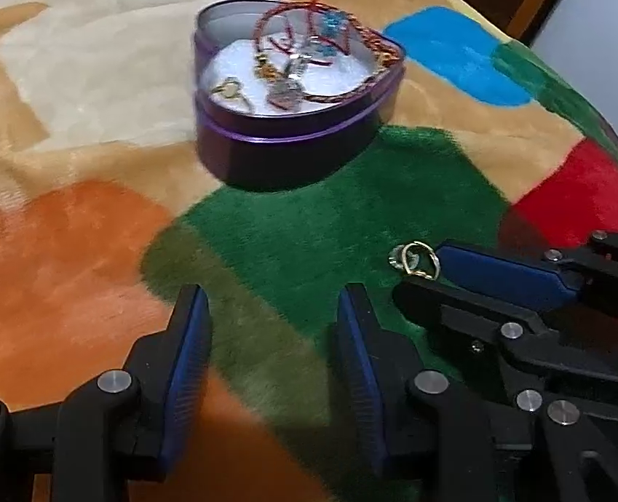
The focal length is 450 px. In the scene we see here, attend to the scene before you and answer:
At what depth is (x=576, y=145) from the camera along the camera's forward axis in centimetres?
23.0

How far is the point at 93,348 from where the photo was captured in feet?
0.353

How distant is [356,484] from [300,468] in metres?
0.018

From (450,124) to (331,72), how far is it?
0.071m

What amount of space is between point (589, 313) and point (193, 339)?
17.3cm

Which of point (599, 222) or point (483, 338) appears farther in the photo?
point (599, 222)

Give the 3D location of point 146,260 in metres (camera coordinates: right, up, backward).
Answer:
(-0.055, -0.004, -0.146)

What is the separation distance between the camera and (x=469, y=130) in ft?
0.703

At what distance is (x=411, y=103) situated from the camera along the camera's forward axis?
22.0cm

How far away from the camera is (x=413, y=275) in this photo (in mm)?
166

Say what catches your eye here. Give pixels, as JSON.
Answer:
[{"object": "small gold ring", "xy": [230, 90]}]

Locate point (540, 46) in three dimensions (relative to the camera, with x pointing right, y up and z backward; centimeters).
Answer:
(67.9, 55.3, -106.2)

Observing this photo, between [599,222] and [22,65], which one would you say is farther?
[599,222]

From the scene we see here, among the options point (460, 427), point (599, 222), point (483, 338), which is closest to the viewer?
point (460, 427)

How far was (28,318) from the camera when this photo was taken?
104 millimetres

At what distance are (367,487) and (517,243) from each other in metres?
0.124

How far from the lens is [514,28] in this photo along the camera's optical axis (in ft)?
3.501

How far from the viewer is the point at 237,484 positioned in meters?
0.108
